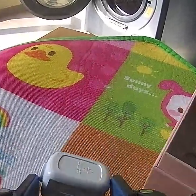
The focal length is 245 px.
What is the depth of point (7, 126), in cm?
26.9
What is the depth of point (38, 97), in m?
0.311
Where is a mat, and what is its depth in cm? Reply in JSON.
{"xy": [38, 104], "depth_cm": 30.1}
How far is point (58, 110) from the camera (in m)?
0.296
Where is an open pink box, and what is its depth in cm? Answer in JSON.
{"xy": [184, 186], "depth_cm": 16.6}
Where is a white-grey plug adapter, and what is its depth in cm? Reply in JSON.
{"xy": [75, 173], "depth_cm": 12.9}
